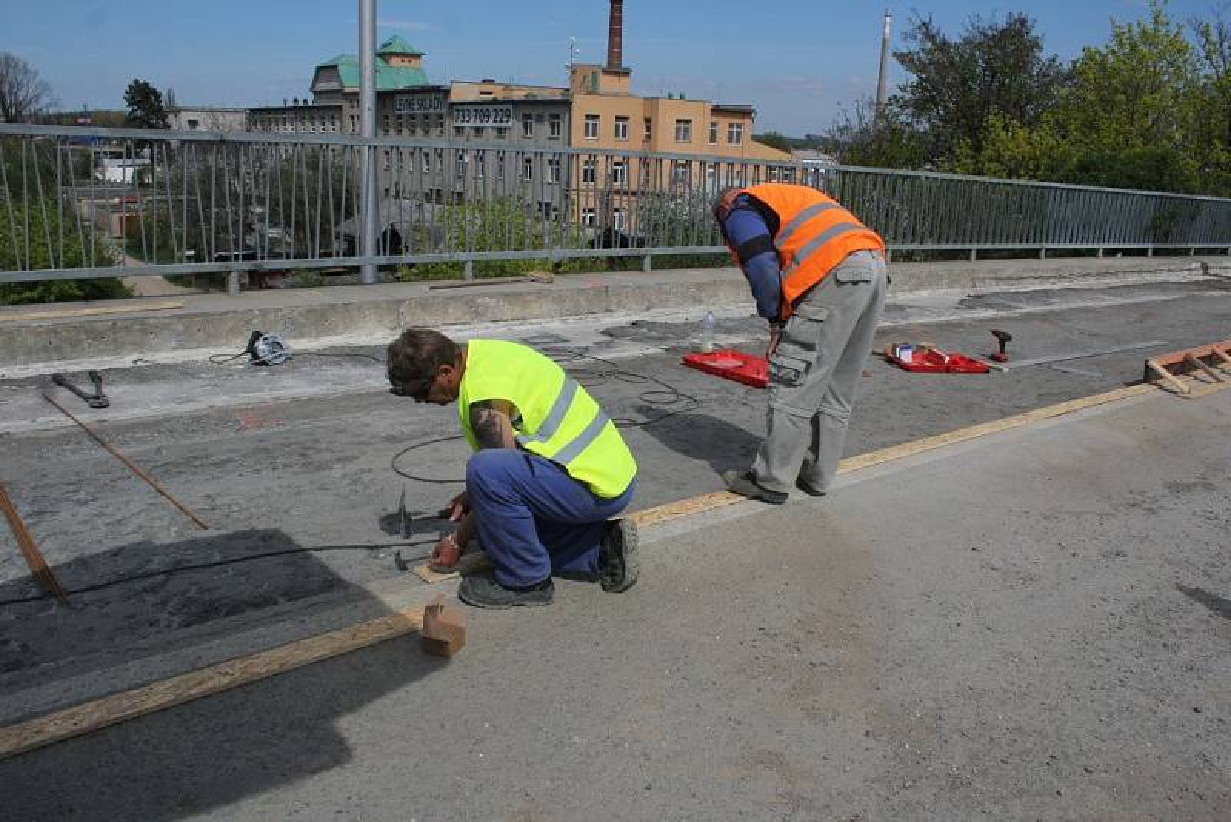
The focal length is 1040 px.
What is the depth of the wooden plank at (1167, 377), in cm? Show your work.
Edges: (1145, 361), (1190, 394)
True size ≈ 45.0 cm
Size in the image = √((1190 − 1145)² + (394 − 361)²) = 56 px
Distance from the camera = focal length × true size ÷ size in the image = 1040 × 45.0 ÷ 56 = 835.7 cm
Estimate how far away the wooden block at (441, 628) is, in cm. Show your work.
Edges: (440, 599), (441, 657)
True size ≈ 19.4 cm
Size in the image = √((441 − 440)² + (657 − 599)²) = 58 px
Distance from the camera = focal length × true size ÷ size in the image = 1040 × 19.4 ÷ 58 = 347.9 cm
